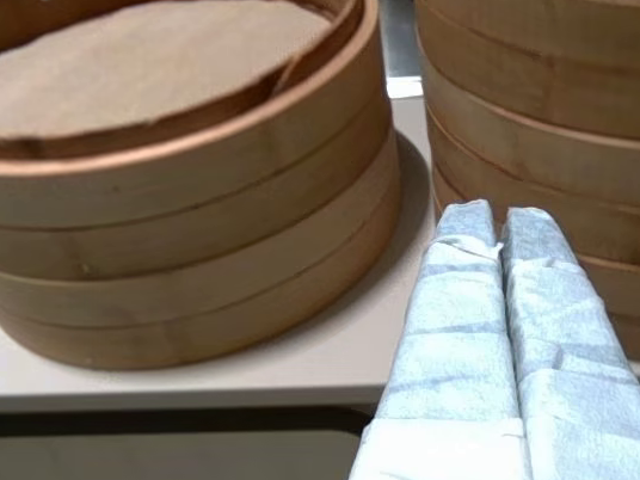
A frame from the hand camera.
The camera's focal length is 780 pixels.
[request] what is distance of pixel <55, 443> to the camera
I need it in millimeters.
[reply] Its depth is about 486 millimeters.
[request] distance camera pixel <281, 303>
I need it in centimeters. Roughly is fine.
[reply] Maybe 44 centimeters.
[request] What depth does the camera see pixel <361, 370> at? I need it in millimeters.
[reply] The depth is 422 millimeters.
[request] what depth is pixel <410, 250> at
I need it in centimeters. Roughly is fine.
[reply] Pixel <410, 250> sits about 48 centimeters away.
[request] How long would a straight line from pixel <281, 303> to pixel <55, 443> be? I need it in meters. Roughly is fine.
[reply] The distance is about 0.17 meters.
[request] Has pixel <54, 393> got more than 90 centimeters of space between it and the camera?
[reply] Nope
